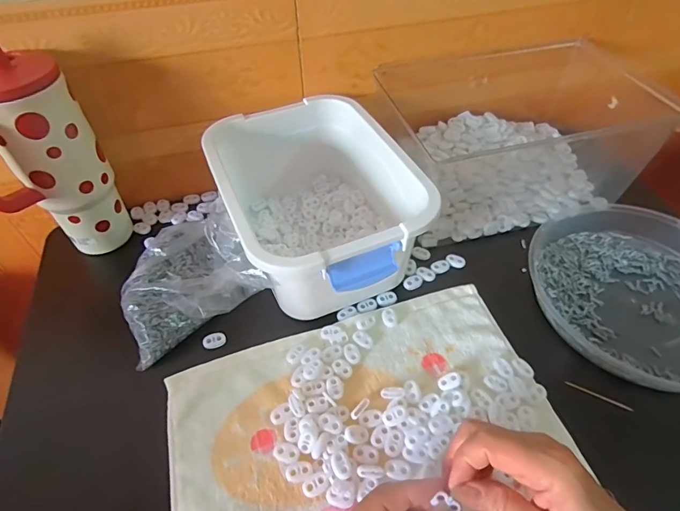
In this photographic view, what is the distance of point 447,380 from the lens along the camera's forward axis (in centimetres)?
39.6

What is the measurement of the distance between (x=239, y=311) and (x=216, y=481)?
0.161 m

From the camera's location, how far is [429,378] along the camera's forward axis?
0.408 m

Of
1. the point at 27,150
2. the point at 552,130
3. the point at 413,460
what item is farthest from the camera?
the point at 552,130

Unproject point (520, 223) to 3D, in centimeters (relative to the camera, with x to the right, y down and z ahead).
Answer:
(22.9, -4.1, 53.8)

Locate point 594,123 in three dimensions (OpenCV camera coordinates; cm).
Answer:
(39.8, -20.6, 66.2)

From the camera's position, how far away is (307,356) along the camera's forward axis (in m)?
0.420

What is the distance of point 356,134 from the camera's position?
51.8cm

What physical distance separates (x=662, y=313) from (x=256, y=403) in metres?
0.435

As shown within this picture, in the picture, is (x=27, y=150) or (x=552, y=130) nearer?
(x=27, y=150)

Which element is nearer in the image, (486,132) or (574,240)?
(574,240)

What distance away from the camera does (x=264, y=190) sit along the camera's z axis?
57.1 cm

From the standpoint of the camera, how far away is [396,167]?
1.489ft

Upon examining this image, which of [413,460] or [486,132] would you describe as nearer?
[413,460]

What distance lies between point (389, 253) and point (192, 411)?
23.1 centimetres

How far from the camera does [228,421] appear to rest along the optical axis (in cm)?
38.2

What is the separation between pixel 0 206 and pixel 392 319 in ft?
1.319

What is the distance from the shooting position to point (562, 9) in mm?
541

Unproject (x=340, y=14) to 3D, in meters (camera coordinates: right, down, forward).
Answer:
(0.001, -0.272, 0.478)

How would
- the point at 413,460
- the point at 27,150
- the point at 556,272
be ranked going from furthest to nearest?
the point at 556,272, the point at 27,150, the point at 413,460

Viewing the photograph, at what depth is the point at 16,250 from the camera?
23.11 inches

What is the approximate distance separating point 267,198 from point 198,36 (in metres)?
0.206
